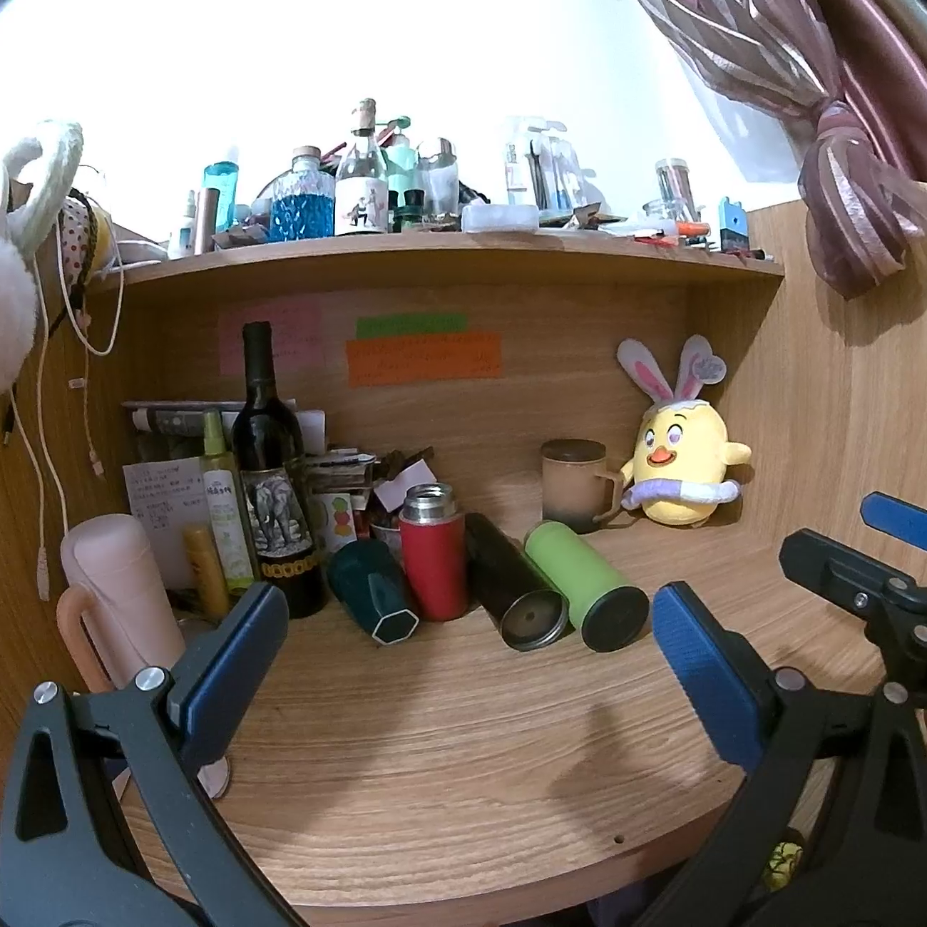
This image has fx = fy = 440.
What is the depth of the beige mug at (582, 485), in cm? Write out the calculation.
Actual size ~ 9.8 cm
Opposite edges: (541, 487), (613, 484)
Size in the image = sqrt((613 - 541)**2 + (487 - 484)**2) = 72 px
Distance = focal length * actual size / size in the image = 440 * 9.8 / 72 = 59.9 cm
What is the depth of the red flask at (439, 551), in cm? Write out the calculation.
Actual size ~ 6.0 cm
Opposite edges: (400, 554), (465, 550)
Size in the image = sqrt((465 - 400)**2 + (554 - 550)**2) = 65 px
Distance = focal length * actual size / size in the image = 440 * 6.0 / 65 = 40.6 cm
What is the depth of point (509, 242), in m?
0.345
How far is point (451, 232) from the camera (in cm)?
34.4
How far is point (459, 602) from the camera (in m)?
0.411
